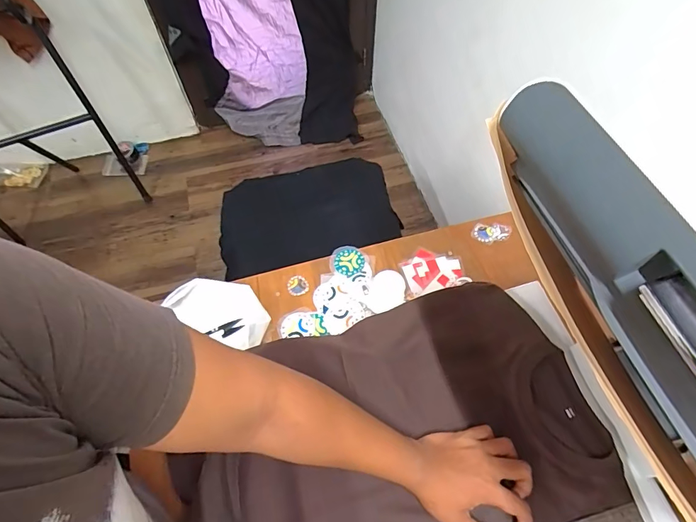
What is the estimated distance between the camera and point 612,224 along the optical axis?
32.6 centimetres

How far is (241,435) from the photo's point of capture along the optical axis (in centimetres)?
36.1

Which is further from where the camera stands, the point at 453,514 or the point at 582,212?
the point at 453,514

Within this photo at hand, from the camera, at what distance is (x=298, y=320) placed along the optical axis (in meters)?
0.749

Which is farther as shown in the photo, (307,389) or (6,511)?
(307,389)

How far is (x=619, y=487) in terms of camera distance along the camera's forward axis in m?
0.522

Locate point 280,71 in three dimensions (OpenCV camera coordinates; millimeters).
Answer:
(-317, -887, 1940)

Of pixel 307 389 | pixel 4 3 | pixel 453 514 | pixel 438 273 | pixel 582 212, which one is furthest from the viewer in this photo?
pixel 4 3

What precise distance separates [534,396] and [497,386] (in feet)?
0.168

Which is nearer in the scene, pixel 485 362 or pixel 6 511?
pixel 6 511

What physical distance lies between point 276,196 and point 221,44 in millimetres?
1018

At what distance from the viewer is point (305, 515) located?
0.526 metres

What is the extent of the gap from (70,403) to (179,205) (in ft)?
5.672

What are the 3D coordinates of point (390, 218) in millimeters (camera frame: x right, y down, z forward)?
(125, -125, 1210)

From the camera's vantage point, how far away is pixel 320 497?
0.525 meters

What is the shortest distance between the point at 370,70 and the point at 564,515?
2042mm

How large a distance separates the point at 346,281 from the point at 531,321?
0.326m

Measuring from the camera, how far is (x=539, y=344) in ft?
1.975

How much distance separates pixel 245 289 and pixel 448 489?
0.443 metres

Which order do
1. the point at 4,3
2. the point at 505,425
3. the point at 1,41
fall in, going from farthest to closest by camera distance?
the point at 1,41 → the point at 4,3 → the point at 505,425

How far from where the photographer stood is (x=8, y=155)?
73.24 inches

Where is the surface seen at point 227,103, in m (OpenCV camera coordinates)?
(-0.580, -0.757, 1.992)

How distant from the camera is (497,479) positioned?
502 mm
